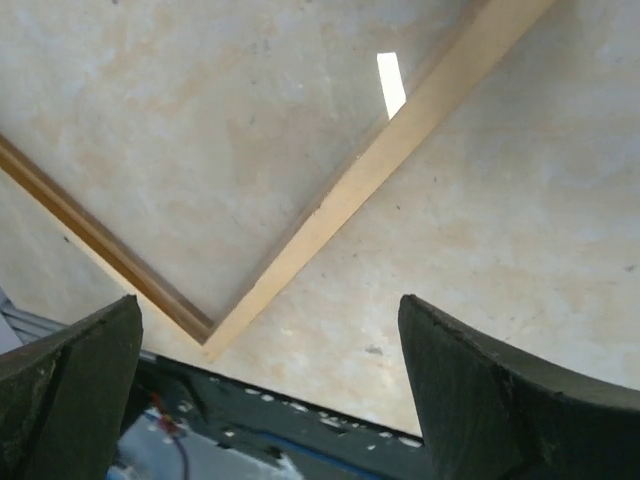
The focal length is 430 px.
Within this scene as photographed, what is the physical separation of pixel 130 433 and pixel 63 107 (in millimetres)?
524

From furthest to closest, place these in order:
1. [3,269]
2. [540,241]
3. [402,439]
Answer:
[3,269] > [402,439] > [540,241]

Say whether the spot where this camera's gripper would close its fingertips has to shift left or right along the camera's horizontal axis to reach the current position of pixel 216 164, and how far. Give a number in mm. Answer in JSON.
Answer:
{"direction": "left", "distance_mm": 43}

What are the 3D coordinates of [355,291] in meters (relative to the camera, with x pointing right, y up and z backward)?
(0.020, -0.030, -0.254)

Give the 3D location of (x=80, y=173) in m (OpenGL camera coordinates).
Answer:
(-0.183, 0.051, -0.315)

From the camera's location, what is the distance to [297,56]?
18.9cm

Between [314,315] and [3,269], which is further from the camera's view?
[3,269]

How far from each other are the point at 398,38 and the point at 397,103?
25mm

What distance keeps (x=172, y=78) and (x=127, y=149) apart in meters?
0.07

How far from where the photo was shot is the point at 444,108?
0.16 metres

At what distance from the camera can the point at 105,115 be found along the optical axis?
0.27m

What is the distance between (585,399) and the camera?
68mm

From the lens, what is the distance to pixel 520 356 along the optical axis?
97mm

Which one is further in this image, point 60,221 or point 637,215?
point 60,221

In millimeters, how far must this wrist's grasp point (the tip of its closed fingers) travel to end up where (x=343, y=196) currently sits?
73

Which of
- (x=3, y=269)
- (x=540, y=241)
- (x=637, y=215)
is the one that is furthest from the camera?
(x=3, y=269)

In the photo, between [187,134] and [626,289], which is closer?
[626,289]

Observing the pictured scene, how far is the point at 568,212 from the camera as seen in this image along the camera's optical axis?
177 millimetres

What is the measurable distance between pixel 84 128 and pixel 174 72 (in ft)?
0.34

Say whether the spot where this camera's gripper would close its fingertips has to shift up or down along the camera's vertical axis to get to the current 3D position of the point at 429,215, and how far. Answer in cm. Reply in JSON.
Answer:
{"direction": "up", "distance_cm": 3.3}

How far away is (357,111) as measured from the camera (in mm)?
192

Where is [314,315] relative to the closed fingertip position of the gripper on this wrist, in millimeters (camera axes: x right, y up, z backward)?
(13, -28, -136)

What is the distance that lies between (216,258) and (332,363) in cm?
10.9

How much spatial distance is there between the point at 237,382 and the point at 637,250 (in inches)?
12.41

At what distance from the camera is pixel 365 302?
256 mm

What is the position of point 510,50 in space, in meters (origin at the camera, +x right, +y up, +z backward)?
(0.066, 0.066, -0.155)

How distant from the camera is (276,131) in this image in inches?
8.51
